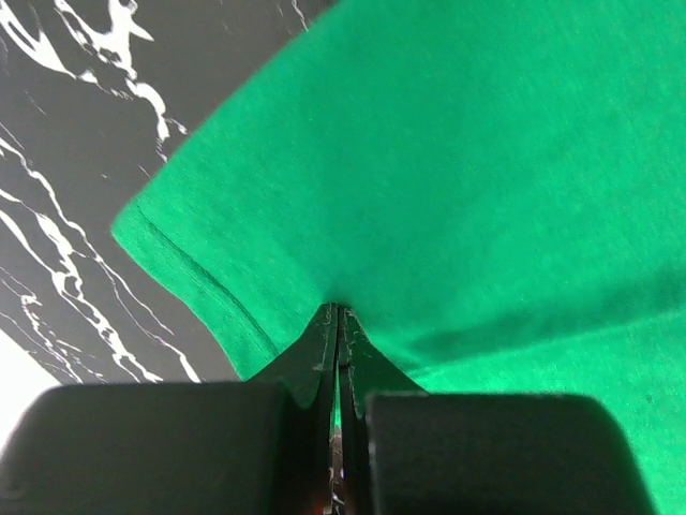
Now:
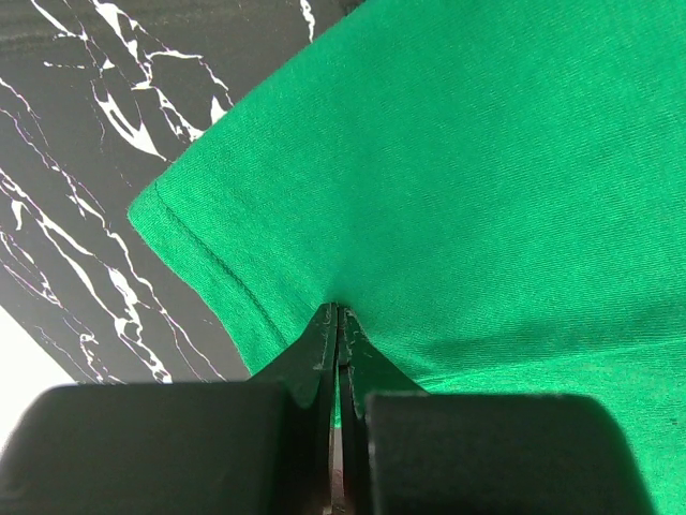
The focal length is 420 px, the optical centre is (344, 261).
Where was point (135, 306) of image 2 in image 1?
[71, 256]
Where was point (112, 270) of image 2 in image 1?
[40, 217]
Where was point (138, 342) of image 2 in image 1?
[80, 298]
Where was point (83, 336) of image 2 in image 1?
[24, 298]
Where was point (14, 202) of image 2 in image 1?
out of view
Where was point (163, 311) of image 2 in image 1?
[98, 259]
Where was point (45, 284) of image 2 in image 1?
out of view
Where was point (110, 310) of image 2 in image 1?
[46, 264]
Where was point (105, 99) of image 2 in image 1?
out of view
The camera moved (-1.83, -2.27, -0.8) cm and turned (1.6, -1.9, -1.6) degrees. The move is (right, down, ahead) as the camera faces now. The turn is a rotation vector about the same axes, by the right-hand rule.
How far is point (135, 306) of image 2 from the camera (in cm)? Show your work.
In image 1: (71, 256)
Lens distortion: small
With the camera's turn undone = (71, 256) rotated by (-1.6, 1.9, 1.6) degrees = (91, 260)
Disparity in y = 260 - 306 = -46 px
Pixels from centre = 260 - 261 = -1 px
Depth = (focal length · move down - pixels from centre · move ahead) / disparity = (420 · (-2.27) - (-1) · (-0.8)) / (-46) = (-953.4 - 0.8) / (-46) = -954.2 / (-46) = 20.7 cm
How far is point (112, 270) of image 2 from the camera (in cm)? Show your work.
In image 1: (40, 217)
Lens distortion: small
With the camera's turn undone = (40, 217) rotated by (-1.6, 1.9, 1.6) degrees = (63, 222)
Disparity in x = 63 - 112 = -49 px
Pixels from centre = 63 - 344 = -281 px
Depth = (focal length · move right - pixels from centre · move ahead) / disparity = (420 · (-1.83) - (-281) · (-0.8)) / (-49) = (-768.6 - 224.8) / (-49) = -993.4 / (-49) = 20.3 cm
